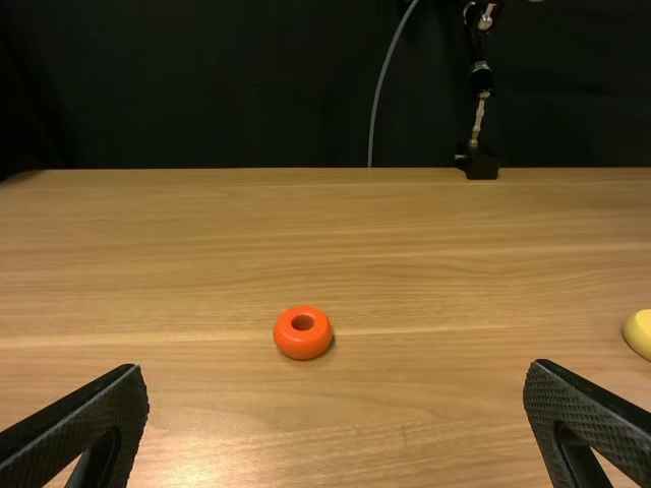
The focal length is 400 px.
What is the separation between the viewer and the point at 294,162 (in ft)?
2.302

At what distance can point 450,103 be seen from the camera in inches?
26.15

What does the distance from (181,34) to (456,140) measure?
0.475m

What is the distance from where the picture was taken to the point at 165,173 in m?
0.586

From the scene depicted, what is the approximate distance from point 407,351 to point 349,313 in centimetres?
5.9

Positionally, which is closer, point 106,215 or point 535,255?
point 535,255

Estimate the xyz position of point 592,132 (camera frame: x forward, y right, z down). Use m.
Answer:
(0.721, 0.482, -0.200)

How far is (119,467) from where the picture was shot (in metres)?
0.070

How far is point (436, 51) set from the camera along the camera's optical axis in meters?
0.625

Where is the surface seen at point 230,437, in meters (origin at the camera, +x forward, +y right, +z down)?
(0.236, -0.059, 0.117)

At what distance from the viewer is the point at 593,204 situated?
1.721ft

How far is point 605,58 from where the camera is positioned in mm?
660

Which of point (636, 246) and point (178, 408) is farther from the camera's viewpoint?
point (636, 246)

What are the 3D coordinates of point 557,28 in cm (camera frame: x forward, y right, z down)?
(63.8, 37.1, -34.6)

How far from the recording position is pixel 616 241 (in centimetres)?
44.4

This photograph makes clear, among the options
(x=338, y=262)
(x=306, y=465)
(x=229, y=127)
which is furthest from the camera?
(x=229, y=127)

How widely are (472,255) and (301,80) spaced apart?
0.400 meters

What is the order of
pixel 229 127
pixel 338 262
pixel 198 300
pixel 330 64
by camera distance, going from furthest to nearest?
pixel 229 127, pixel 330 64, pixel 338 262, pixel 198 300

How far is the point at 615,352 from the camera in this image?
0.985ft

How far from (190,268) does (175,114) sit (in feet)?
1.228

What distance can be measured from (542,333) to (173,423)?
27.9 centimetres

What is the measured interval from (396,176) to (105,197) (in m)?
0.400

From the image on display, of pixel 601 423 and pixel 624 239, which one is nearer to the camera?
pixel 601 423
